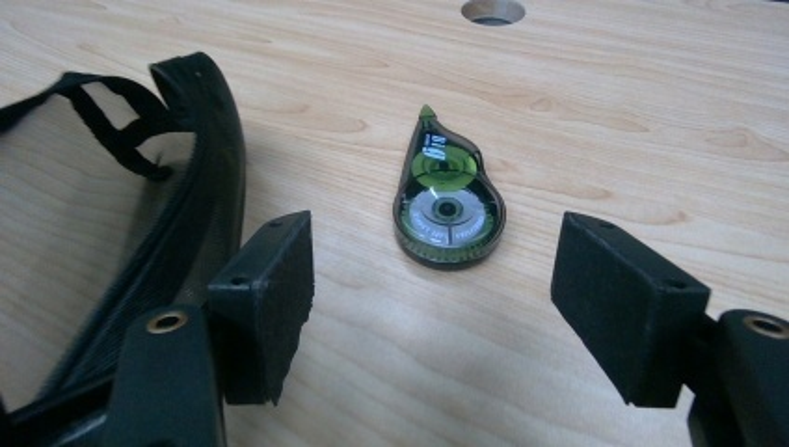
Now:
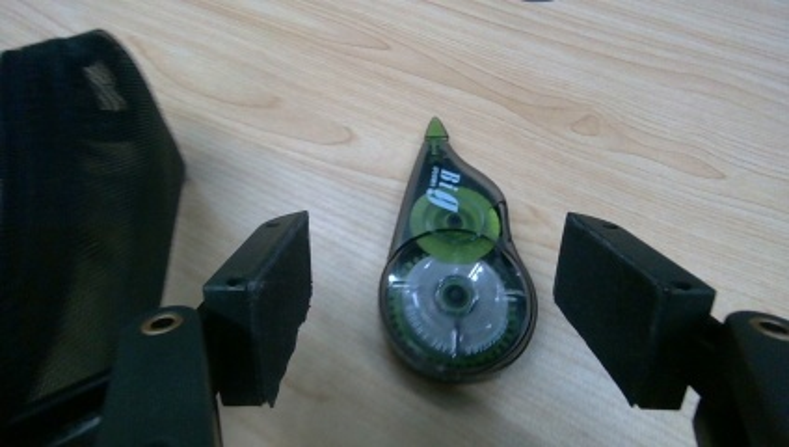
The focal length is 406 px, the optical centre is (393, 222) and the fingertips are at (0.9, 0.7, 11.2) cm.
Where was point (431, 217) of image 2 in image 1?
[427, 164]
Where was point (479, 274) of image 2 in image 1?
[463, 196]
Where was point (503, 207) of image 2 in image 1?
[478, 156]
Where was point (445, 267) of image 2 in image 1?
[439, 193]
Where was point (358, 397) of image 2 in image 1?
[383, 284]
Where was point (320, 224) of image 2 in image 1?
[347, 183]
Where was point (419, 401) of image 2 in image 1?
[427, 283]
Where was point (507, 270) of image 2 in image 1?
[483, 191]
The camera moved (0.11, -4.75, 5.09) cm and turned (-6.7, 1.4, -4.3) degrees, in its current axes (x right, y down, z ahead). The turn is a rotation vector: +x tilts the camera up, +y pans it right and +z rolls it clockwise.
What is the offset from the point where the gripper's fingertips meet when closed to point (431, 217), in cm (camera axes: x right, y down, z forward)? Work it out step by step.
Same point in image 1: (427, 164)
Lens distortion: small
Corrected for the turn = (427, 164) rotated by (6.7, -1.4, 4.3) degrees = (424, 117)
Parallax in y = 117 − 217 = -100 px
Pixels from centre = 117 − 222 = -105 px
Depth = (focal length × move down − pixels from centre × move ahead) / parallax = (406 × (-4.75) − (-105) × 5.09) / (-100) = (-1928.5 − (-534.45)) / (-100) = -1394.05 / (-100) = 13.9 cm
Right of the camera = (x − centre x) × depth / focal length = (431 − 393) × 13.9 / 406 = 1.3 cm
Down from the camera = (y − centre y) × depth / focal length = (217 − 222) × 13.9 / 406 = -0.2 cm
Offset = (right, down, depth) − fingertips = (1.3, -0.2, 13.9) − (0.9, 0.7, 11.2) = (0.4, -0.9, 2.7) cm
Between the fingers? no
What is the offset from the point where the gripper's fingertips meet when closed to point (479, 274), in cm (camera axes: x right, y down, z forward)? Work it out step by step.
Same point in image 1: (463, 196)
Lens distortion: small
Corrected for the turn = (463, 196) rotated by (6.7, -1.4, 4.3) degrees = (457, 153)
Parallax in y = 153 − 274 = -121 px
Pixels from centre = 153 − 222 = -69 px
Depth = (focal length × move down − pixels from centre × move ahead) / parallax = (406 × (-4.75) − (-69) × 5.09) / (-121) = (-1928.5 − (-351.21)) / (-121) = -1577.29 / (-121) = 13.0 cm
Right of the camera = (x − centre x) × depth / focal length = (479 − 393) × 13.0 / 406 = 2.8 cm
Down from the camera = (y − centre y) × depth / focal length = (274 − 222) × 13.0 / 406 = 1.7 cm
Offset = (right, down, depth) − fingertips = (2.8, 1.7, 13.0) − (0.9, 0.7, 11.2) = (1.9, 1.0, 1.8) cm
Between the fingers? maybe
